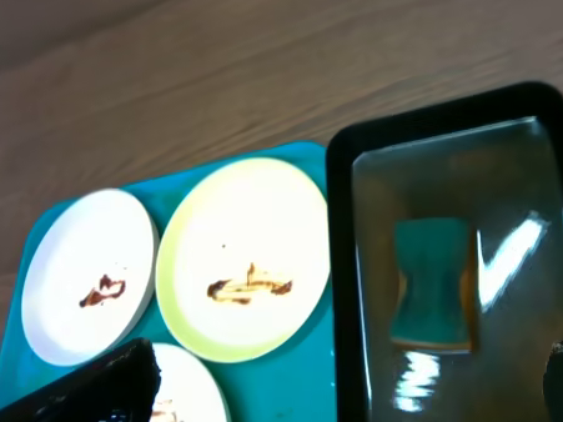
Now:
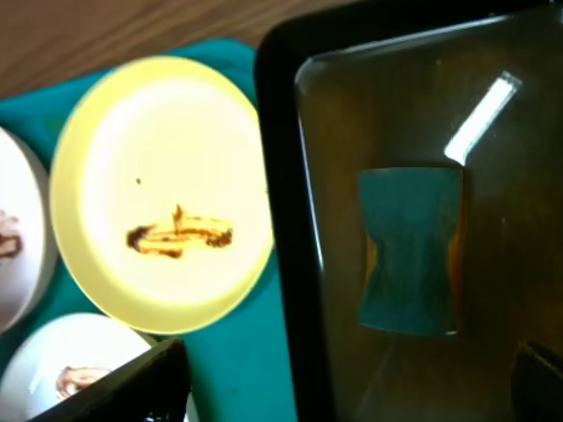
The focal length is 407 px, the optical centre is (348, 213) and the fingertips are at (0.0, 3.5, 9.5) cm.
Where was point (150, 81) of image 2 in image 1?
[246, 171]
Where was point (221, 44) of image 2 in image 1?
[300, 144]
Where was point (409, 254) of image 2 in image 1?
[431, 282]
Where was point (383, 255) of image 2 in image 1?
[411, 284]
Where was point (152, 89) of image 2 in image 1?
[247, 176]
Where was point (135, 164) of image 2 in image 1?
[222, 233]
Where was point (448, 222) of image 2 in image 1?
[460, 258]
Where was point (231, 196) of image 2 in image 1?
[294, 255]
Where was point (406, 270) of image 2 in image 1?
[428, 294]
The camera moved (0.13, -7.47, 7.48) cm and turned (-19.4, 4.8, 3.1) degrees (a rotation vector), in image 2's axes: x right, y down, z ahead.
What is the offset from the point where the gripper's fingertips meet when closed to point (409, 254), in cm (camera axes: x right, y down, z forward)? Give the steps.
Same point in image 1: (431, 282)
Lens distortion: small
Corrected for the turn = (431, 282) rotated by (19.4, -4.8, -3.1) degrees = (396, 139)
Parallax in y = 139 - 254 = -115 px
Pixels from centre = 139 - 213 = -74 px
Depth = (focal length * move down - pixels from centre * move ahead) / parallax = (407 * (-7.47) - (-74) * 7.48) / (-115) = (-3040.29 - (-553.52)) / (-115) = -2486.77 / (-115) = 21.6 cm
Right of the camera = (x - centre x) * depth / focal length = (409 - 348) * 21.6 / 407 = 3.2 cm
Down from the camera = (y - centre y) * depth / focal length = (254 - 213) * 21.6 / 407 = 2.2 cm
Offset = (right, down, depth) - fingertips = (3.2, 2.2, 21.6) - (0.0, 3.5, 9.5) = (3.2, -1.3, 12.1) cm
If I closed now, would that point be between the fingertips? no
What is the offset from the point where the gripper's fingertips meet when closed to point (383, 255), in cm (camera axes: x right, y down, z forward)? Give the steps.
Same point in image 1: (411, 284)
Lens distortion: small
Corrected for the turn = (411, 284) rotated by (19.4, -4.8, -3.1) degrees = (376, 142)
Parallax in y = 142 - 255 = -113 px
Pixels from centre = 142 - 213 = -71 px
Depth = (focal length * move down - pixels from centre * move ahead) / parallax = (407 * (-7.47) - (-71) * 7.48) / (-113) = (-3040.29 - (-531.08)) / (-113) = -2509.21 / (-113) = 22.2 cm
Right of the camera = (x - centre x) * depth / focal length = (383 - 348) * 22.2 / 407 = 1.9 cm
Down from the camera = (y - centre y) * depth / focal length = (255 - 213) * 22.2 / 407 = 2.3 cm
Offset = (right, down, depth) - fingertips = (1.9, 2.3, 22.2) - (0.0, 3.5, 9.5) = (1.9, -1.2, 12.7) cm
If I closed now, would that point be between the fingertips? no
